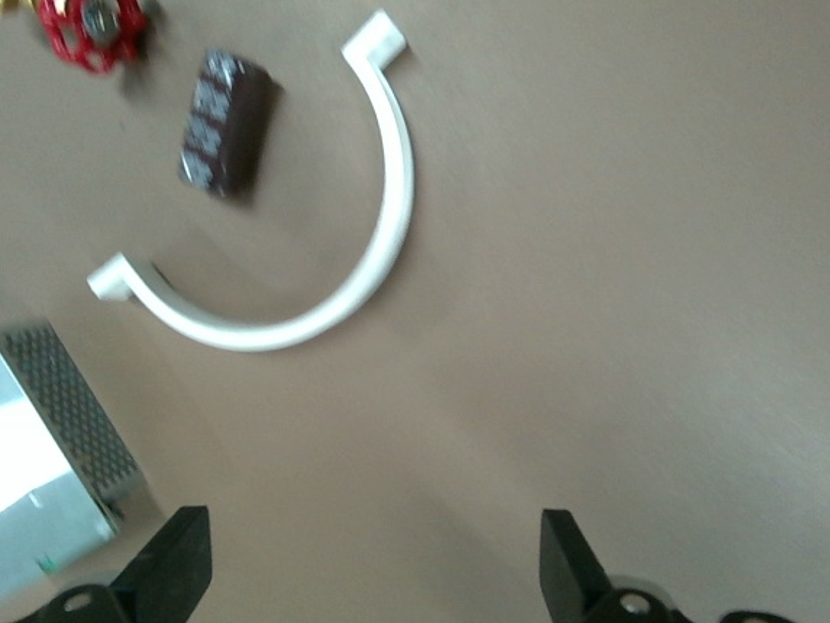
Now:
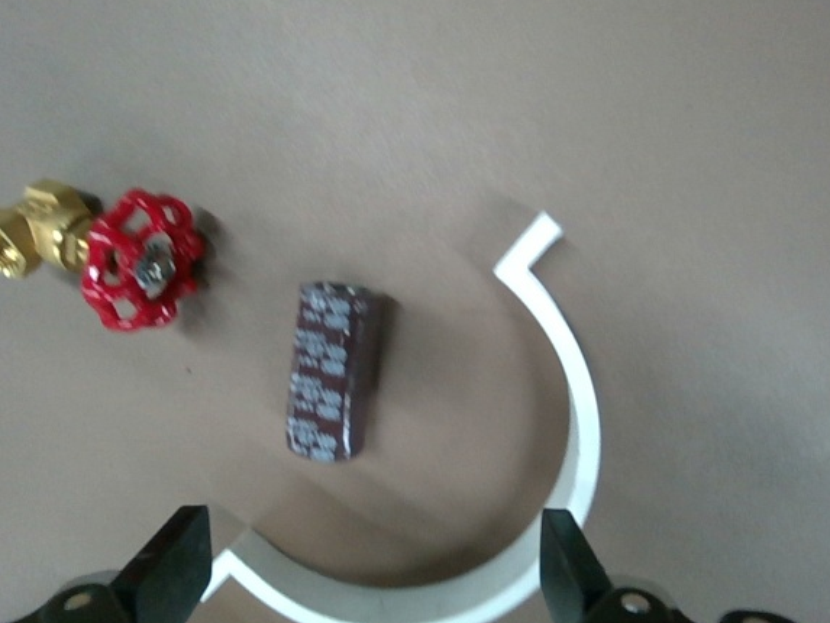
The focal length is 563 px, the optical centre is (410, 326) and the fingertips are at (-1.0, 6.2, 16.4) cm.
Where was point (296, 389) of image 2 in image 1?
[188, 126]
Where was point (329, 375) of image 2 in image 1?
[214, 119]
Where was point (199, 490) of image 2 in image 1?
[114, 226]
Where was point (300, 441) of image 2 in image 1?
[186, 168]
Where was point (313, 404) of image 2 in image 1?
[199, 140]
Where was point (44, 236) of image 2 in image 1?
out of view
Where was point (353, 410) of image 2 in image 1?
[230, 156]
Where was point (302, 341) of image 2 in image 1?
[198, 88]
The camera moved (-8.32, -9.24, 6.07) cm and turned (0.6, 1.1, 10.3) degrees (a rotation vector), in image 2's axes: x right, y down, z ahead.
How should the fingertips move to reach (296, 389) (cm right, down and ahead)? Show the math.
Same point in image 1: (188, 126)
Lens distortion: small
With the camera's turn undone = (188, 126) rotated by (-0.6, -1.1, -10.3) degrees = (144, 175)
Parallax in y = 175 - 389 = -214 px
Pixels from centre = 175 - 326 = -151 px
Depth = (focal length × move down - pixels from centre × move ahead) / parallax = (563 × (-9.24) - (-151) × 6.07) / (-214) = (-5202.12 - (-916.57)) / (-214) = -4285.55 / (-214) = 20.0 cm
Right of the camera = (x - centre x) × depth / focal length = (296 - 410) × 20.0 / 563 = -4.0 cm
Down from the camera = (y - centre y) × depth / focal length = (389 - 326) × 20.0 / 563 = 2.2 cm
Offset = (right, down, depth) - fingertips = (-4.0, 2.2, 20.0) - (-1.0, 6.2, 16.4) = (-3.0, -4.0, 3.6) cm
Between the fingers? no
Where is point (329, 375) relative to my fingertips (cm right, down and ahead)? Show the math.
Same point in image 1: (214, 119)
Lens distortion: small
With the camera's turn undone = (214, 119) rotated by (-0.6, -1.1, -10.3) degrees = (169, 164)
Parallax in y = 164 - 375 = -211 px
Pixels from centre = 164 - 326 = -162 px
Depth = (focal length × move down - pixels from centre × move ahead) / parallax = (563 × (-9.24) - (-162) × 6.07) / (-211) = (-5202.12 - (-983.34)) / (-211) = -4218.78 / (-211) = 20.0 cm
Right of the camera = (x - centre x) × depth / focal length = (329 - 410) × 20.0 / 563 = -2.9 cm
Down from the camera = (y - centre y) × depth / focal length = (375 - 326) × 20.0 / 563 = 1.7 cm
Offset = (right, down, depth) - fingertips = (-2.9, 1.7, 20.0) - (-1.0, 6.2, 16.4) = (-1.9, -4.5, 3.6) cm
Between the fingers? no
